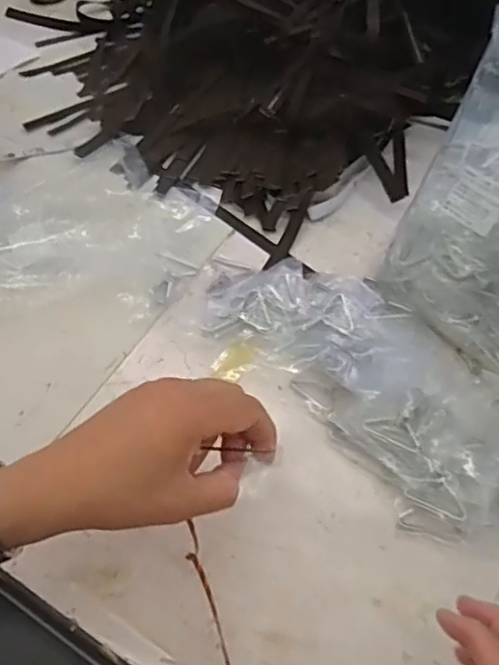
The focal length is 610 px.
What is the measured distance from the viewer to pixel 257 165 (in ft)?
2.310

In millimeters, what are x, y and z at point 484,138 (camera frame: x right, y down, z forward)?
(198, -165, 534)

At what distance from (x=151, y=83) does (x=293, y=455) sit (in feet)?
1.873

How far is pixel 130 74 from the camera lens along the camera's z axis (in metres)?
0.844

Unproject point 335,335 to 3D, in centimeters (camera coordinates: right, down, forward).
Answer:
(7.6, 0.3, 54.8)

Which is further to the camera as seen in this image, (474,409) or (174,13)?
(174,13)

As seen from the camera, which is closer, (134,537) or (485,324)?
(134,537)

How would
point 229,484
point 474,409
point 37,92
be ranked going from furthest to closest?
point 37,92 → point 474,409 → point 229,484

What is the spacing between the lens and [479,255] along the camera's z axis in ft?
1.675

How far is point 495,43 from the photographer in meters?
0.518

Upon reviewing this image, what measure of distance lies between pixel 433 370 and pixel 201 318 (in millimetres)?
214

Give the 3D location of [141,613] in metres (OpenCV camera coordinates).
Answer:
(-0.076, 0.196, 0.415)

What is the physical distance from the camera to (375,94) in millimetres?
706

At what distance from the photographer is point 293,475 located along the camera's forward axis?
0.484 metres

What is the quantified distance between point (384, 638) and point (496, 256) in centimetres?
30.4

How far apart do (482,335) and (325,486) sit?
197 millimetres

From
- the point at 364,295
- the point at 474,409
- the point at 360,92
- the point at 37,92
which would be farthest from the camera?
the point at 37,92

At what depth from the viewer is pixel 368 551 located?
0.451 m

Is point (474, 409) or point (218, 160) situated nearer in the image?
point (474, 409)

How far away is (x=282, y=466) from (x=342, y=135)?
1.278ft

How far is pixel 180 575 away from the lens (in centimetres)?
42.5

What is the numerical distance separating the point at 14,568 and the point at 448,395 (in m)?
0.359

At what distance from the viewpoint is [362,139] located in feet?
2.272
